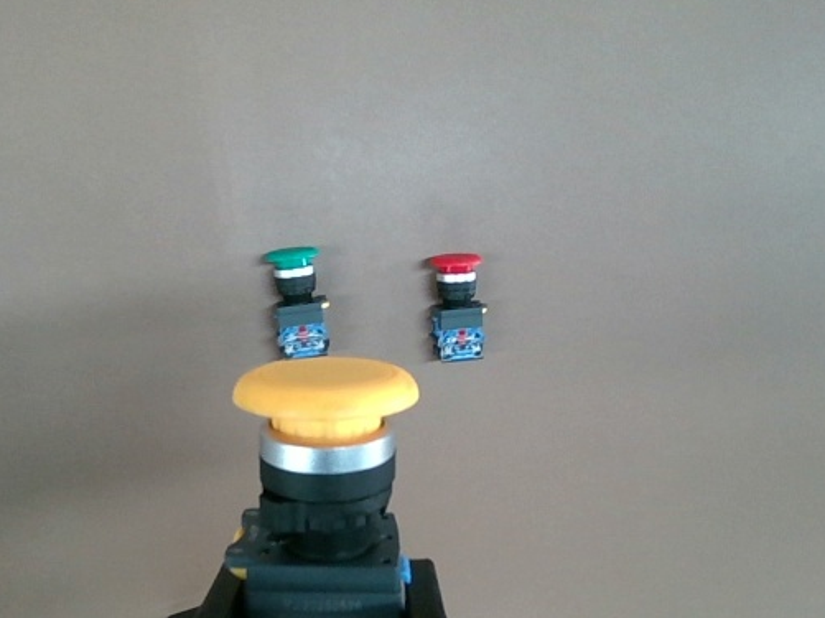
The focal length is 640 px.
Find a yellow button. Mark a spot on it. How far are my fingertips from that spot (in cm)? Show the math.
Where the fingertips would meet: at (327, 592), depth: about 16.4 cm
Yellow button: at (320, 399), depth: about 13.5 cm
Forward = object depth - fingertip depth = 13.5 - 16.4 = -2.9 cm
Right of the fingertips: about 0.0 cm
Down from the fingertips: about -5.1 cm
Straight-line distance = sqrt(forward^2 + right^2 + down^2) = sqrt((-2.9)^2 + 0.0^2 + (-5.1)^2) = 5.9 cm
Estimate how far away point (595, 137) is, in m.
0.487
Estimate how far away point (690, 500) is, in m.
0.565
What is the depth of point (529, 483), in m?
0.537
